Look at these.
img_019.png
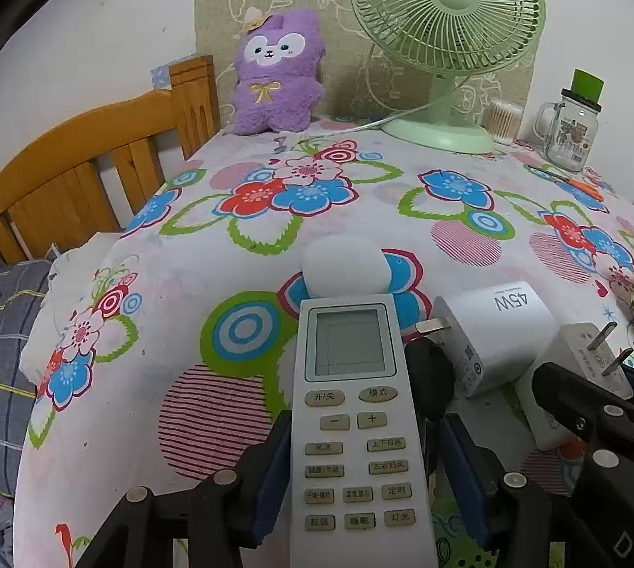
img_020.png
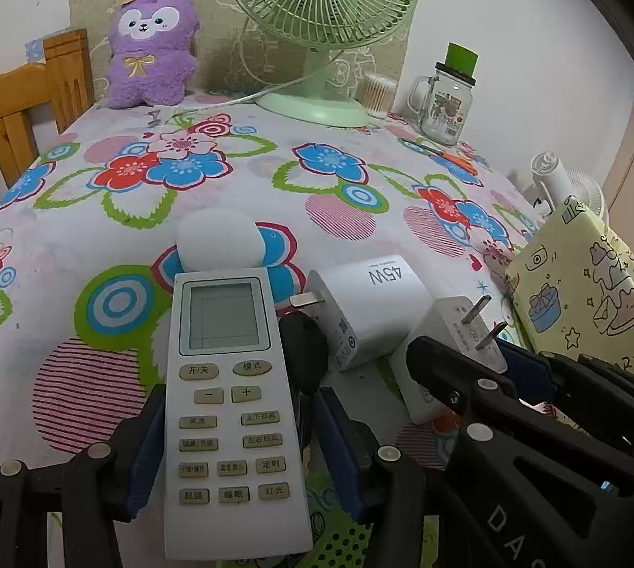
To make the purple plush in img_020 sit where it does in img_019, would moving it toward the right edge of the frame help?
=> Yes
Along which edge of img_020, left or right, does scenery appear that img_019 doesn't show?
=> Right
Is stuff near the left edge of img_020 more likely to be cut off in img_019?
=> No
